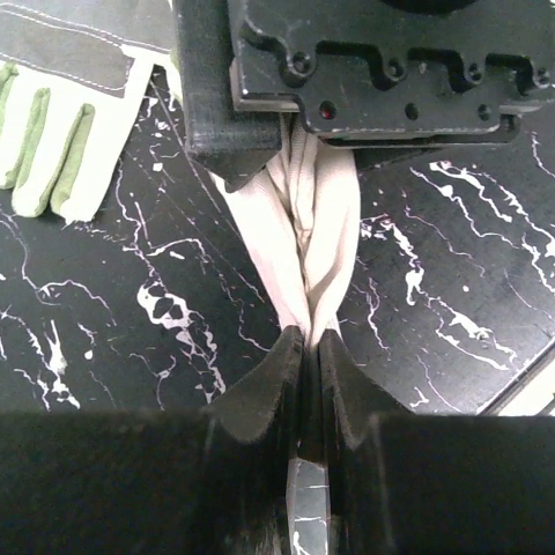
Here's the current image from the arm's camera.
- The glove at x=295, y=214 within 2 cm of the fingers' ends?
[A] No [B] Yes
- A
